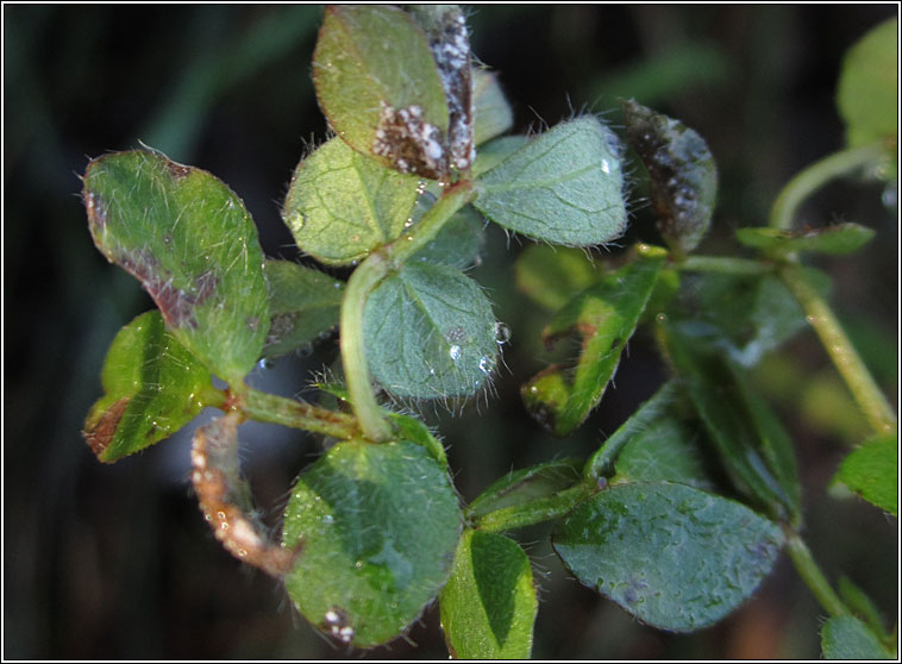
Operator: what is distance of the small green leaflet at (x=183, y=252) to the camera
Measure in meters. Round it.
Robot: approx. 0.06 meters
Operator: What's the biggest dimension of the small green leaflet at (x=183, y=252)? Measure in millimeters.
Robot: approx. 12 millimeters
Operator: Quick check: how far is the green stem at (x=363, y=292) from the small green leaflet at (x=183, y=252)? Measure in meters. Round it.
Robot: approx. 0.01 meters
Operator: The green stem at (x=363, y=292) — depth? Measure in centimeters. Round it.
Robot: approx. 6 centimeters
